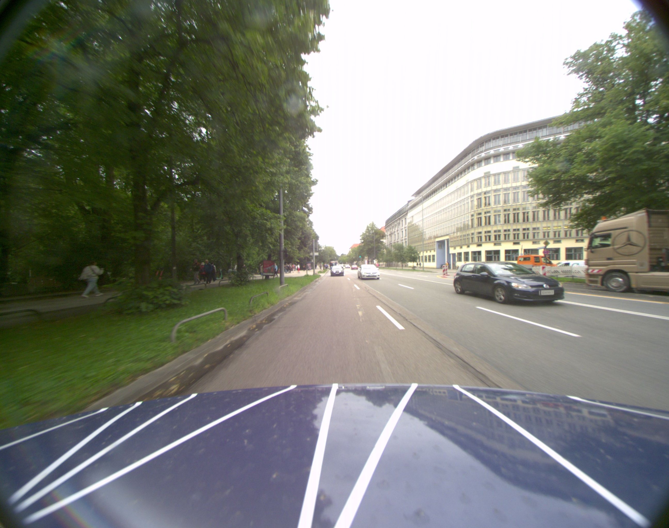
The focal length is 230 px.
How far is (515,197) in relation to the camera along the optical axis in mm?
42762

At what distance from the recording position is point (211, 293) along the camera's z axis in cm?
1197

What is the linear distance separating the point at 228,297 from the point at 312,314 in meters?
4.62

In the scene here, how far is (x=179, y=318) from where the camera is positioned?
21.2 ft

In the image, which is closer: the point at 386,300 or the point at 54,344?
the point at 54,344

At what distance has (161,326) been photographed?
588 cm

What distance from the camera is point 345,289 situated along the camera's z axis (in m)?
16.0

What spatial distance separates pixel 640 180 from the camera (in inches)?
533

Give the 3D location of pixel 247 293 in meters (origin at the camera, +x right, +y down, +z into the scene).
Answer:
(-4.44, 1.34, 11.88)

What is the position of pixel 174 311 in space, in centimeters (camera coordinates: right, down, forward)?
(-499, 138, 728)

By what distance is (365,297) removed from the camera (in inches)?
460

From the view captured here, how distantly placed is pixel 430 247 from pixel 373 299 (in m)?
57.3

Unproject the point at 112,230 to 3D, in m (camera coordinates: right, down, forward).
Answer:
(-12.95, -2.08, 13.64)

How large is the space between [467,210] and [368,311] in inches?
1793

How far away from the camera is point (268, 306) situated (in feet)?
28.1

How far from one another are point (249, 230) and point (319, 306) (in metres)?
3.88

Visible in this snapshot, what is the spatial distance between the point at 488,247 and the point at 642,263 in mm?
33432

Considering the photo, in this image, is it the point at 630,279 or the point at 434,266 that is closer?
the point at 630,279

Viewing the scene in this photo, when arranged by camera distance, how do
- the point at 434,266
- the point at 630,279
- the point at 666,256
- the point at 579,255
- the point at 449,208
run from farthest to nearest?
the point at 434,266
the point at 449,208
the point at 579,255
the point at 630,279
the point at 666,256

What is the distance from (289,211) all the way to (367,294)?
676 cm

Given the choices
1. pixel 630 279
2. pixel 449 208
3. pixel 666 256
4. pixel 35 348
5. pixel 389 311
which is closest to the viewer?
pixel 35 348

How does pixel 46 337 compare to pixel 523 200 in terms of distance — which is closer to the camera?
pixel 46 337

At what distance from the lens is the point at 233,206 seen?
19.9ft
